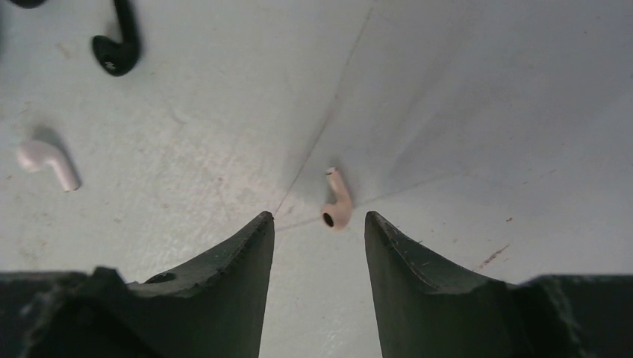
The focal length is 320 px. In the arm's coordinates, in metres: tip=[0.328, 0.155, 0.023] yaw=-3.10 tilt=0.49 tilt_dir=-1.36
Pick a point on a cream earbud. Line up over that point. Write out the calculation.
Cream earbud: pixel (38, 154)
Spot straight below the gripper: (321, 201)
Gap right in the picture: about -0.138 m
Gap up in the picture: about 0.028 m
Picture right, in the arm's axes = (cos(yaw), sin(yaw)) = (cos(-3.10), sin(-3.10)) = (-0.999, -0.042)
Picture up, in the arm's axes = (-sin(yaw), cos(yaw)) = (0.042, -0.999)
Move = gap right * picture right + gap up * picture up = -0.138 * (-0.999, -0.042) + 0.028 * (0.042, -0.999) = (0.139, -0.022) m
Goal = tip + move = (0.328, 0.155) + (0.139, -0.022) = (0.467, 0.133) m
Distance to move = sqrt(0.139^2 + (-0.022)^2) = 0.141 m
Lined up already (within 0.02 m)? 0.141 >= 0.02, so no
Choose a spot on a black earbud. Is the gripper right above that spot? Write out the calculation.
Black earbud: pixel (117, 56)
Spot straight below the gripper: (321, 201)
Gap right in the picture: about -0.083 m
Gap up in the picture: about 0.072 m
Picture right, in the arm's axes = (cos(yaw), sin(yaw)) = (cos(-3.10), sin(-3.10)) = (-0.999, -0.042)
Picture up, in the arm's axes = (-sin(yaw), cos(yaw)) = (0.042, -0.999)
Move = gap right * picture right + gap up * picture up = -0.083 * (-0.999, -0.042) + 0.072 * (0.042, -0.999) = (0.086, -0.068) m
Goal = tip + move = (0.328, 0.155) + (0.086, -0.068) = (0.414, 0.087) m
Distance to move = sqrt(0.086^2 + (-0.068)^2) = 0.110 m
Lined up (within 0.02 m)? 0.110 >= 0.02, so no
